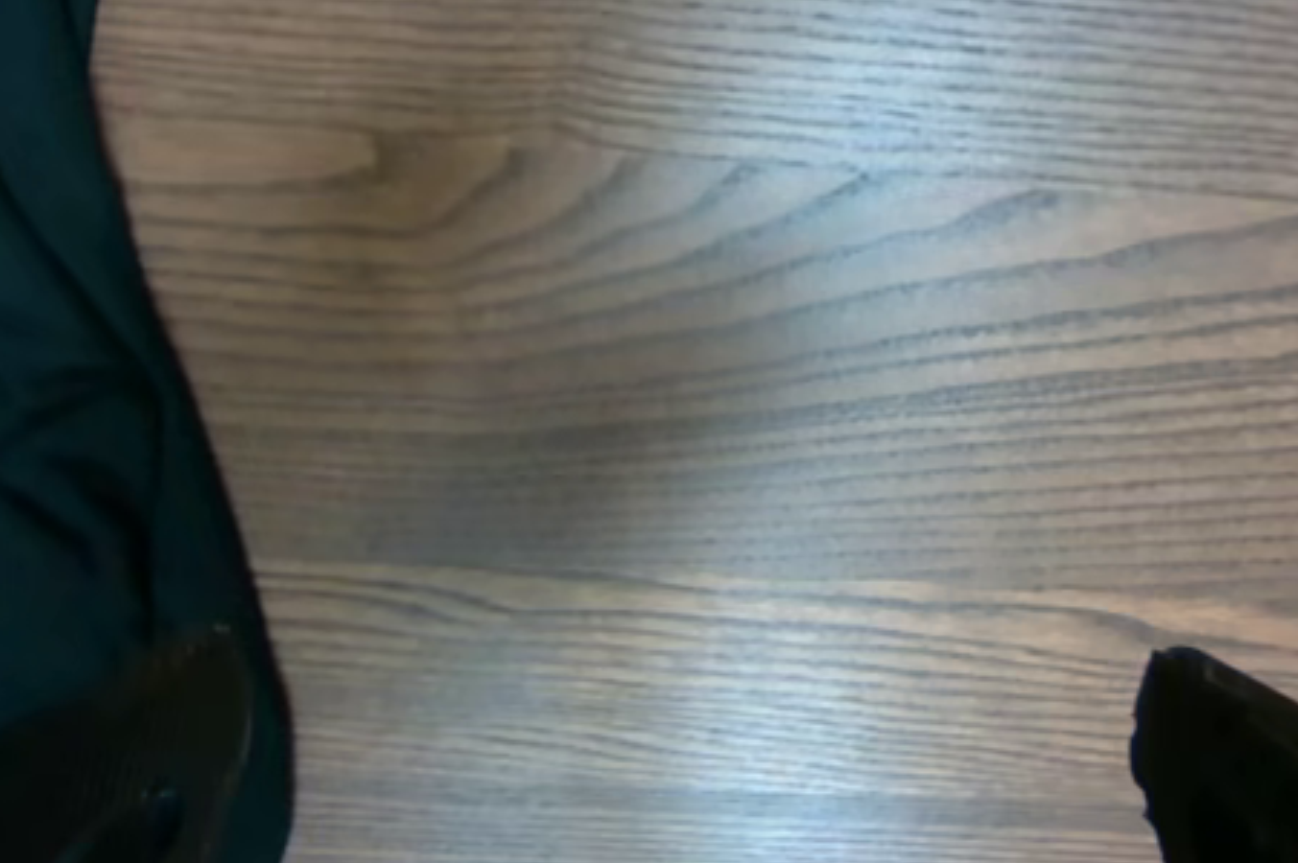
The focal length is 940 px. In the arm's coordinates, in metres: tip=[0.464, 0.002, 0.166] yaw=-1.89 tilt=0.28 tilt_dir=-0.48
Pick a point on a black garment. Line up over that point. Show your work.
Black garment: at (7, 536)
Going straight down, the gripper lands at: (666, 362)
Error right in the image ≈ -0.182 m
Error up in the image ≈ -0.046 m
Image right, in the arm's axes = (cos(yaw), sin(yaw)) = (cos(-1.89), sin(-1.89)) = (-0.314, -0.949)
Image up, in the arm's axes = (-sin(yaw), cos(yaw)) = (0.949, -0.314)
Move = error right * image right + error up * image up = -0.182 * (-0.314, -0.949) + (-0.046) * (0.949, -0.314) = (0.013, 0.187) m
New position = tip + move = (0.464, 0.002) + (0.013, 0.187) = (0.477, 0.189) m
Length of the move = sqrt(0.013^2 + 0.187^2) = 0.187 m
Lined up before moving (within 0.02 m)? 0.187 >= 0.02, so no
